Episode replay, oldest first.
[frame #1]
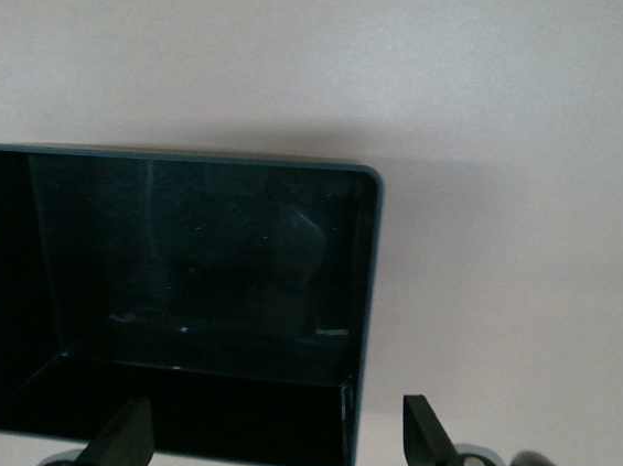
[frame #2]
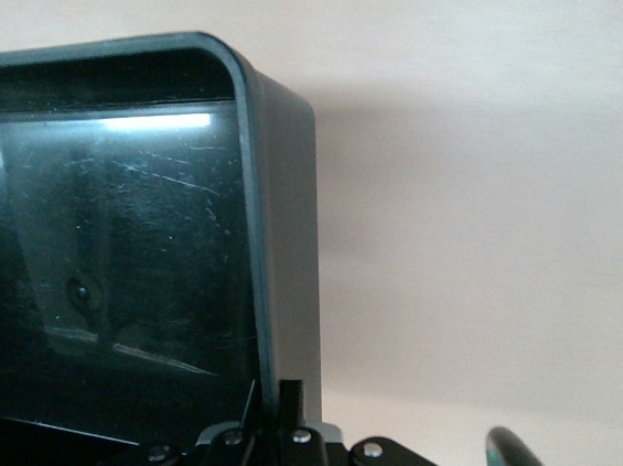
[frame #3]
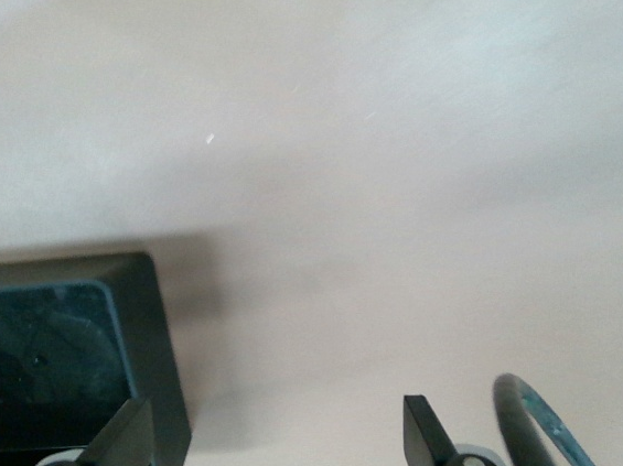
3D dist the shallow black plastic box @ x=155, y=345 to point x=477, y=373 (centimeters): 31.4
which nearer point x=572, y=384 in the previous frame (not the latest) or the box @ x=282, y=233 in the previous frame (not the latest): box @ x=282, y=233 in the previous frame (not the latest)
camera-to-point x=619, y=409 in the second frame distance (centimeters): 36.6
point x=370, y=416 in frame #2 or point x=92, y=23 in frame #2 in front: point x=92, y=23 in frame #2
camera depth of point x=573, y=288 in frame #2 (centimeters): 34.1
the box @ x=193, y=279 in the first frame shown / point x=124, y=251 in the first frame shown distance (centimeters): 7.1
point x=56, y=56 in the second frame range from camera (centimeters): 11.8
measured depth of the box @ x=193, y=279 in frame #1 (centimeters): 40.3
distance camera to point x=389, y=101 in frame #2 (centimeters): 32.5
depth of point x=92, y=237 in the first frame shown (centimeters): 39.9
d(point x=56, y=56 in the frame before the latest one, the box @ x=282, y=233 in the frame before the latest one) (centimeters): 8.0
